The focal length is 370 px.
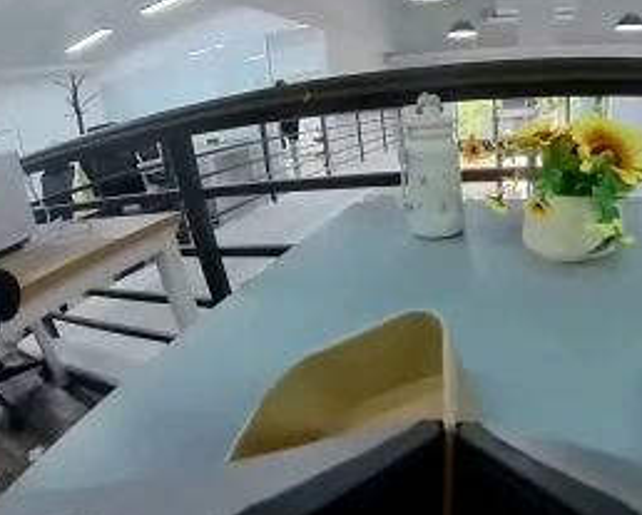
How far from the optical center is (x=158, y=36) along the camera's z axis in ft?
16.926

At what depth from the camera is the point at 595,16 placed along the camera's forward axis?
407.9 centimetres

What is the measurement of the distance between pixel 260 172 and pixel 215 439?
4.235 meters

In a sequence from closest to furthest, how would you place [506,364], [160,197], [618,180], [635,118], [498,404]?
[498,404] < [506,364] < [618,180] < [160,197] < [635,118]

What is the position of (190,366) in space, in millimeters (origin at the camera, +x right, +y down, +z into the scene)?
(-118, 95, 342)

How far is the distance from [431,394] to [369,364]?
34 millimetres

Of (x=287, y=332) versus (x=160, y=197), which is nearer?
(x=287, y=332)

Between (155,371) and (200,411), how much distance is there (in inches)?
3.40

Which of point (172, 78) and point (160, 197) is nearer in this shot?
point (160, 197)

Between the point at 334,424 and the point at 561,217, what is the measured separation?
0.296 meters

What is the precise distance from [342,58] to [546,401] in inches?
234.41

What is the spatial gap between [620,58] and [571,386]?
0.684 meters

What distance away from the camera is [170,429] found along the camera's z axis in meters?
0.271

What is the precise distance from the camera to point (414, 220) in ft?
1.679

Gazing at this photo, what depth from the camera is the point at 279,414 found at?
18.8 cm

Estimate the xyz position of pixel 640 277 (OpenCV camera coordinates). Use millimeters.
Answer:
(321, 25, 291)

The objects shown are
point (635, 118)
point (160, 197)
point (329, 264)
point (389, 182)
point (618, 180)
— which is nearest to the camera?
point (618, 180)

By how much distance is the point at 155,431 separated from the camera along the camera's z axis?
27.2 cm

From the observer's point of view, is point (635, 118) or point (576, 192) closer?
point (576, 192)

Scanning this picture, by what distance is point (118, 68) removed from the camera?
566.2 centimetres

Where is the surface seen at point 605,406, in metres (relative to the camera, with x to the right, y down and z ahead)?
(0.169, 0.099, 0.180)

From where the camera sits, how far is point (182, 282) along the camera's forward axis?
106.7 centimetres

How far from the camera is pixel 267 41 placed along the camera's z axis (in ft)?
16.903
